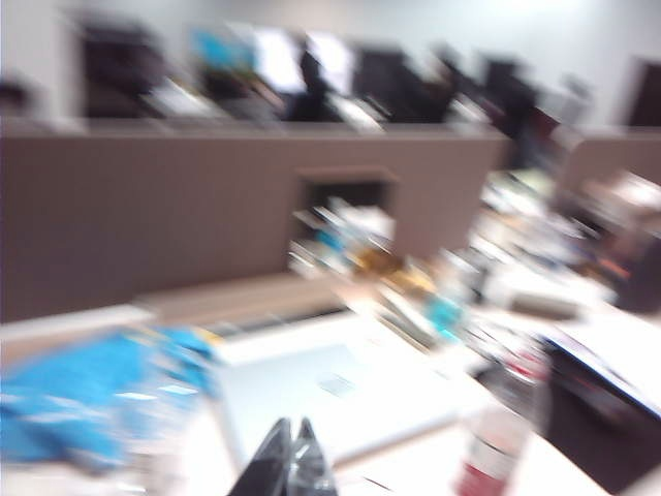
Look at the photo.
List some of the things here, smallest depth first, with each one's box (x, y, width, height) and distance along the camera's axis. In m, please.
clear plastic bottle: [455, 347, 94, 149]; 0.444 m
clear plastic bottle: [114, 349, 83, 146]; 0.487 m
blue cloth: [0, 328, 214, 143]; 0.577 m
silver laptop: [219, 345, 240, 121]; 0.652 m
computer monitor: [483, 59, 37, 39]; 3.650 m
computer monitor: [353, 48, 51, 52]; 3.664 m
computer monitor: [191, 28, 64, 43]; 3.774 m

